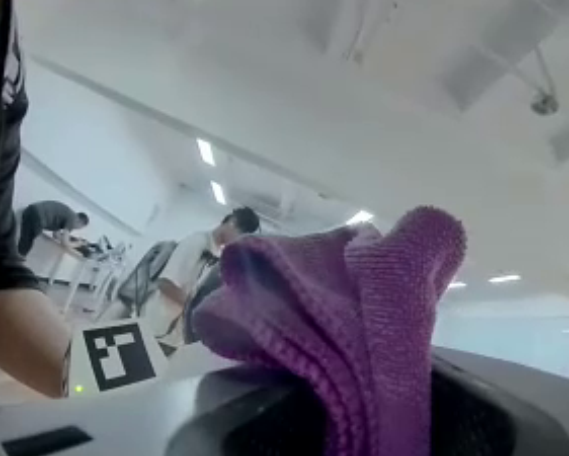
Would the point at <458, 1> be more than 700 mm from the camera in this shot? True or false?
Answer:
True
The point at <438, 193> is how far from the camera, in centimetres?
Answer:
286.1 cm
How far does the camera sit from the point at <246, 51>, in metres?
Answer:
2.887 m
